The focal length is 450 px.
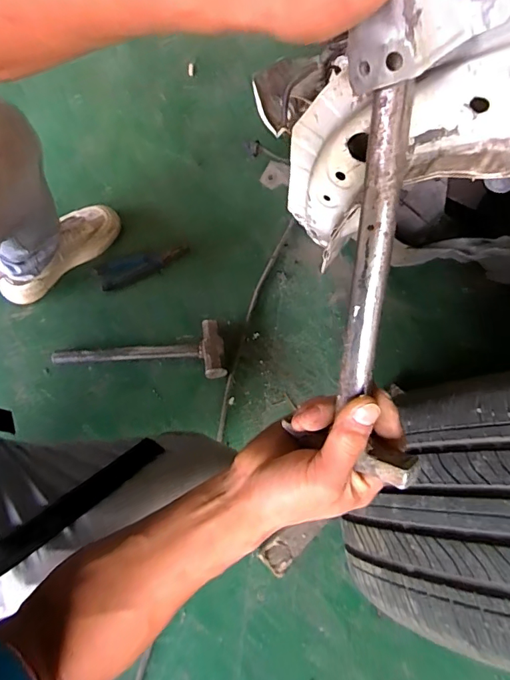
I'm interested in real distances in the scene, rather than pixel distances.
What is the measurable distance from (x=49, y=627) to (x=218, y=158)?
97.2 centimetres

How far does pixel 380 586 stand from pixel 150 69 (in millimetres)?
1238

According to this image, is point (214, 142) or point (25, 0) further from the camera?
point (214, 142)

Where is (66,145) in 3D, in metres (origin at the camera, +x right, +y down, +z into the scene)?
(-0.427, -0.442, 1.033)

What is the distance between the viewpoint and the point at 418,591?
14.09 inches

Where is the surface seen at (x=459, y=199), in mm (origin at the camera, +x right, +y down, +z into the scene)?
(400, -274, 890)

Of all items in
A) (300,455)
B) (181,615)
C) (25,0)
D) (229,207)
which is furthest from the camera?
(229,207)

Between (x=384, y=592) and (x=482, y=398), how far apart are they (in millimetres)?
196

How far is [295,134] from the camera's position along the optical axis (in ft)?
1.25

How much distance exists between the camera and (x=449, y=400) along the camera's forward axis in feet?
1.22

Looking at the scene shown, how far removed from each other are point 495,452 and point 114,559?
0.30 m

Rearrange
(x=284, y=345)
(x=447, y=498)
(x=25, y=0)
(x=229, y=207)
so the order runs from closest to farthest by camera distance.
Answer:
1. (x=25, y=0)
2. (x=447, y=498)
3. (x=284, y=345)
4. (x=229, y=207)

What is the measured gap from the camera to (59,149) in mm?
1026

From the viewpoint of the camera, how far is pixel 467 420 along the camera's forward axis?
347 millimetres

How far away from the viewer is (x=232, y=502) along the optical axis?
327 millimetres

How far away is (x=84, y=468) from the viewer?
524mm

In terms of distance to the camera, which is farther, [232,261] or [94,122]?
[94,122]

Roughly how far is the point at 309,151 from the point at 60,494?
430mm

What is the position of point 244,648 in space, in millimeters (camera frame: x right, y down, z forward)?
(-16, 472, 695)

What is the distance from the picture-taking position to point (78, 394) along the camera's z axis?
0.83 metres

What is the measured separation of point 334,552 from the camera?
2.478 feet

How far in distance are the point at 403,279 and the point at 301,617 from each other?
68.2 centimetres

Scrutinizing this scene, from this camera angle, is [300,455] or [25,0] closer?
[25,0]
